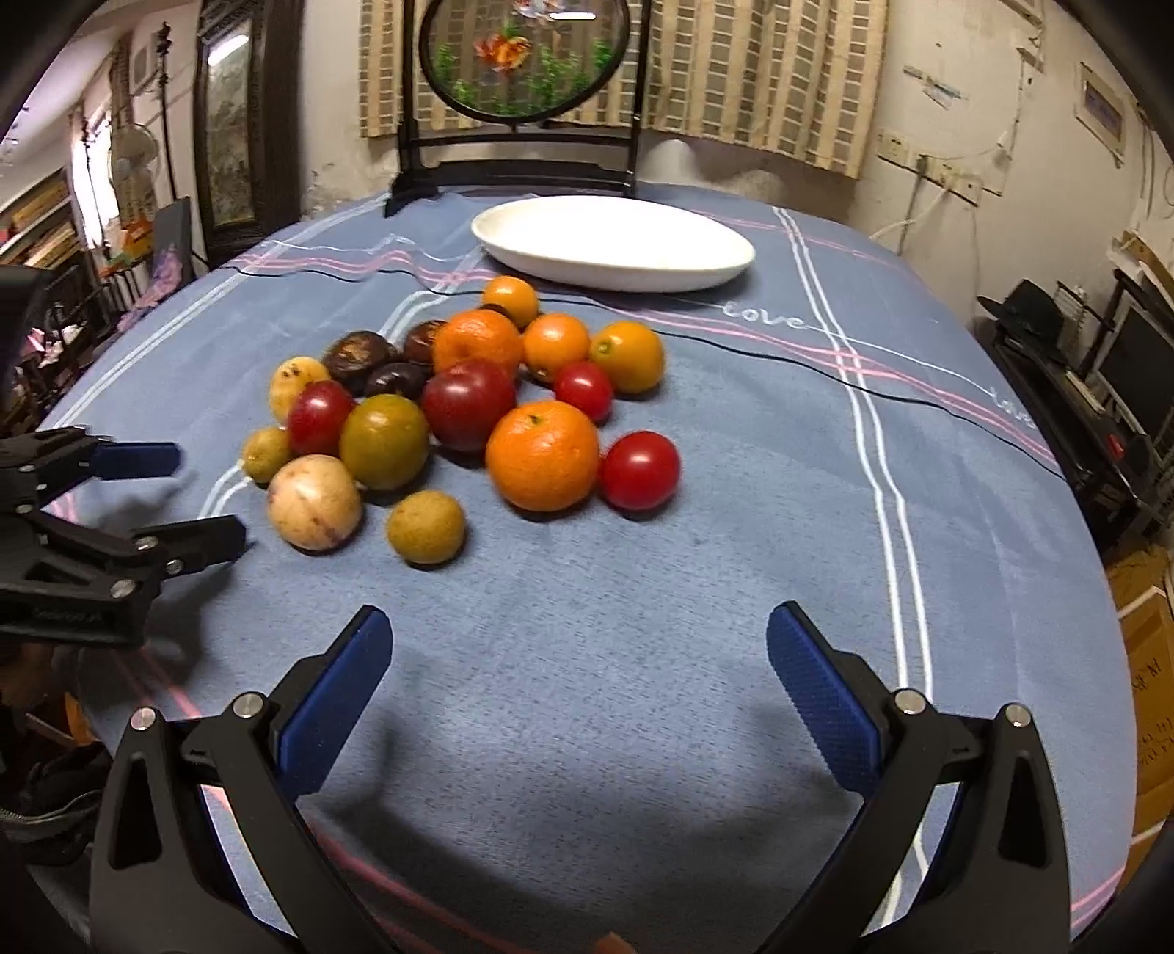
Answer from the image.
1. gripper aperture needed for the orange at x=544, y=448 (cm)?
The orange at x=544, y=448: about 4.3 cm.
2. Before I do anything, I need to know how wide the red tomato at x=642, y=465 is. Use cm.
Best guess: 3.0 cm.
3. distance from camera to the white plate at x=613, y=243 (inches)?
Its depth is about 15.7 in.
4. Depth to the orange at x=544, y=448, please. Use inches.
I'd say 6.3 in.
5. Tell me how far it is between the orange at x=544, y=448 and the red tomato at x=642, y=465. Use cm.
approx 3.6 cm
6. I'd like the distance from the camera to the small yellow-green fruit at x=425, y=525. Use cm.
14.5 cm or so.
